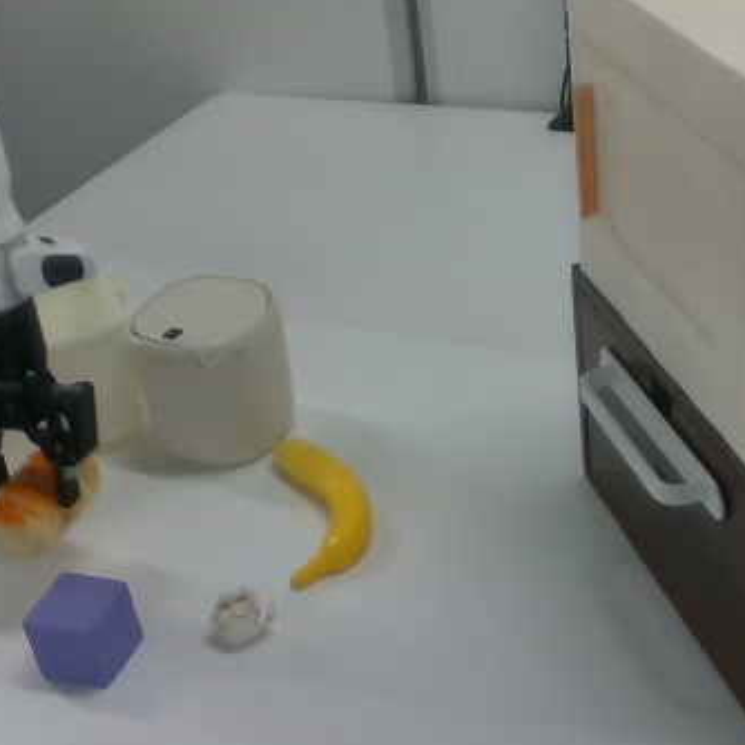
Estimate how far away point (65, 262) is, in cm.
102.3
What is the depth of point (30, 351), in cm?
103.5
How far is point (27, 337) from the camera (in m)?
1.032
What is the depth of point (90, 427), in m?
1.068
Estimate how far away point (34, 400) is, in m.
1.049
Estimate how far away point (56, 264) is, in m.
1.020
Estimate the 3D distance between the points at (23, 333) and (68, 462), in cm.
11.2
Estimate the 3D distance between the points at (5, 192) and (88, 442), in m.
0.206
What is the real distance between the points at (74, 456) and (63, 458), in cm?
1.6
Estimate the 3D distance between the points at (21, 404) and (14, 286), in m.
0.100
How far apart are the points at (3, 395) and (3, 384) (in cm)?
1.0
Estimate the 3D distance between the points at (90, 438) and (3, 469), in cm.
9.6
